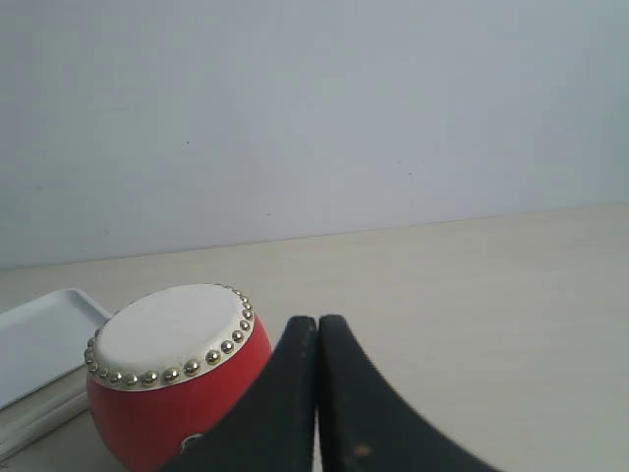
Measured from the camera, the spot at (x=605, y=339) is 42.8cm away.
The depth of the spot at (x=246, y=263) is 65.4cm.
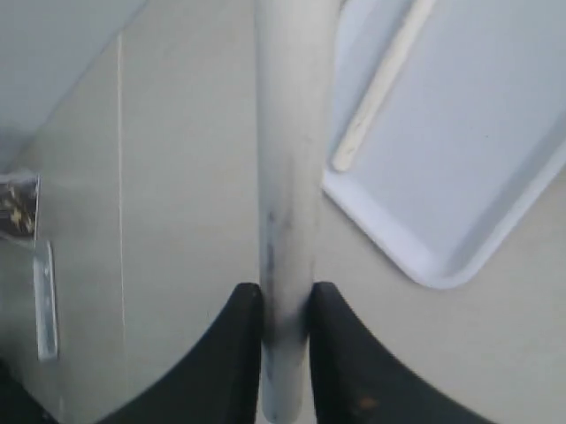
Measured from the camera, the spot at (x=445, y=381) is 26.1cm away.
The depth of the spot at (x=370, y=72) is 30.9cm.
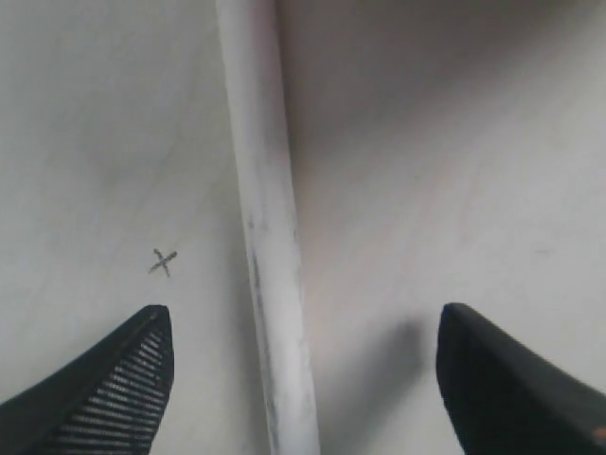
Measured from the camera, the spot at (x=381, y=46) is 11.7cm away.
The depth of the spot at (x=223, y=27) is 12.0cm.
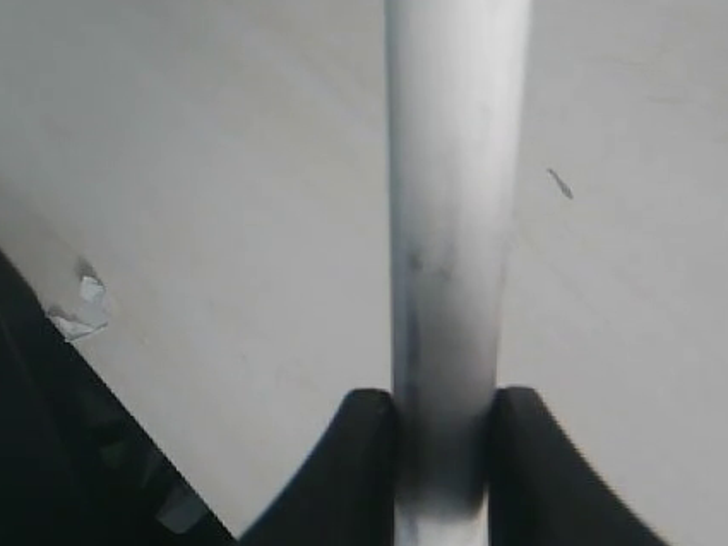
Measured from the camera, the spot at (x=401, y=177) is 9.5cm away.
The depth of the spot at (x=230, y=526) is 39.2cm.
